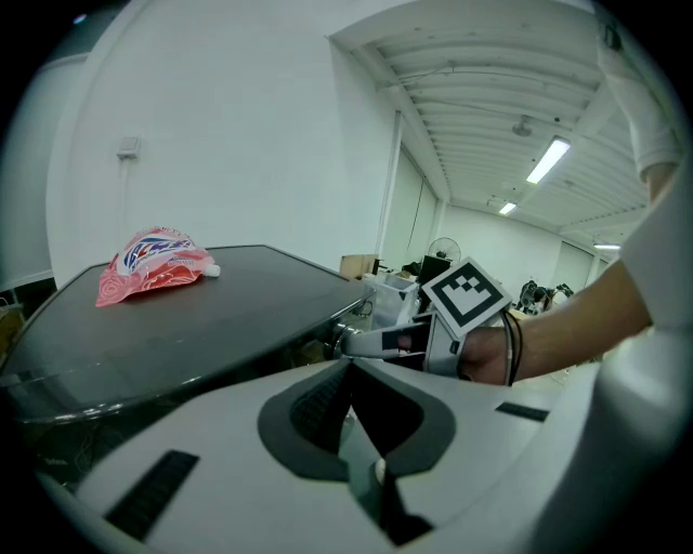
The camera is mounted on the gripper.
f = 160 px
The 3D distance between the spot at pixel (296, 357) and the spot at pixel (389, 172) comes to 76.2 inches.
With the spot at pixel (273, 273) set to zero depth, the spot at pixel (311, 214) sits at 27.4 inches.
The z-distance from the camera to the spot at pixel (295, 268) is 13.9 inches.
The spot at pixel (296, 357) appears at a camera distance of 5.9 inches.
